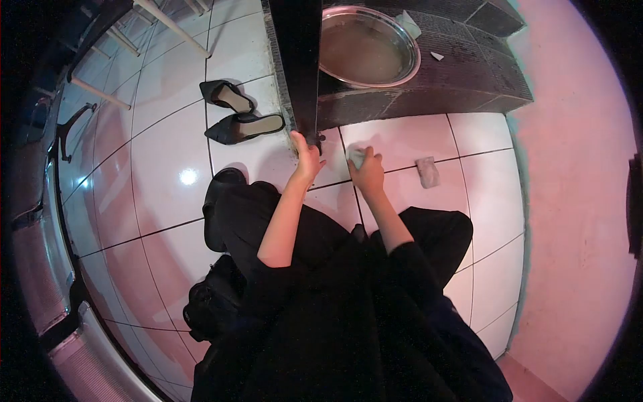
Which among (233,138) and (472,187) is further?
(472,187)

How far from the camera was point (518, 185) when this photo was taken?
0.627 m

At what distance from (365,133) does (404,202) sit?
0.237 m

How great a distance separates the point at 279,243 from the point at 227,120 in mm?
408

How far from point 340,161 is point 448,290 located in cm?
59.9

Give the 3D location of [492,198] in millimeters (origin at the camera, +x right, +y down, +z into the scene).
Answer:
(642, -32, 610)

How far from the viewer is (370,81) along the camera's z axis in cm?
33.6

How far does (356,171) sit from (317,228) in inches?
6.49

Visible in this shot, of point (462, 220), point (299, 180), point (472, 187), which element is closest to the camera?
point (299, 180)

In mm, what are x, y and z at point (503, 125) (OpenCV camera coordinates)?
(787, -363, 612)

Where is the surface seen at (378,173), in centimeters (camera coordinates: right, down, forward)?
(12.0, -7.9, 47.2)

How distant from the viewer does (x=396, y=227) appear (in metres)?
0.402

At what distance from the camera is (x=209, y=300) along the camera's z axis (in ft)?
1.566

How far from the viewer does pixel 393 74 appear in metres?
0.338

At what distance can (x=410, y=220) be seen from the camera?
0.542 meters

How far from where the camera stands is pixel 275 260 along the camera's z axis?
13.61 inches

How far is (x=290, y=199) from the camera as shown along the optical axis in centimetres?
38.0

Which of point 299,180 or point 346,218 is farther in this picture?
point 346,218

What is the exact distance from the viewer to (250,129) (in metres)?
0.539

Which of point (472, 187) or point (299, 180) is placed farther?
point (472, 187)

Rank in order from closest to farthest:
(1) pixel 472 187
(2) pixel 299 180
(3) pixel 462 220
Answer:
(2) pixel 299 180
(3) pixel 462 220
(1) pixel 472 187

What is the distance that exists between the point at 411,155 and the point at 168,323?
1.106 meters

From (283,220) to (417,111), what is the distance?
1.725ft
